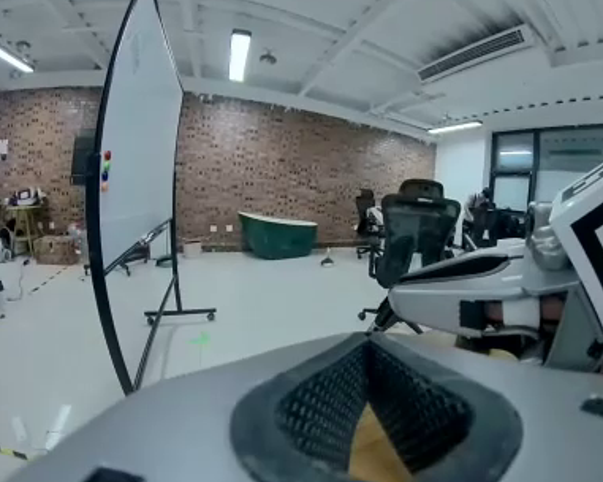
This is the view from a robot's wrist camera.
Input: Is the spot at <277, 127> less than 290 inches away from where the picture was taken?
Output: Yes
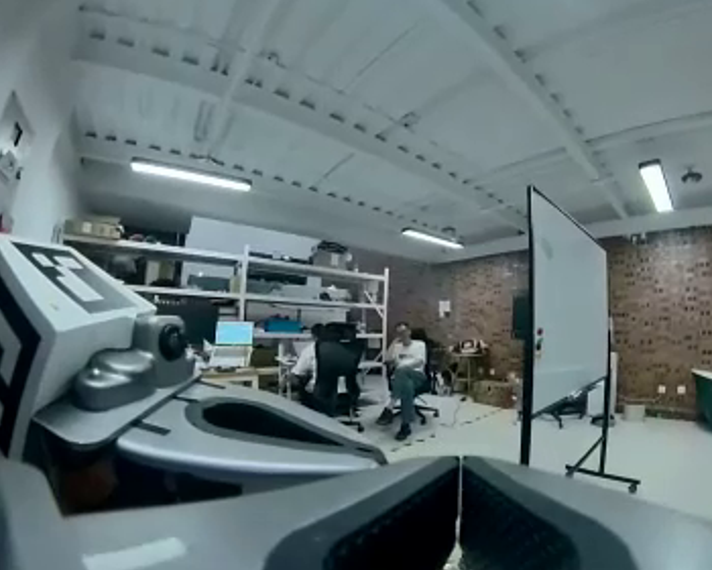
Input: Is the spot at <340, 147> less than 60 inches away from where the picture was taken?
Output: No
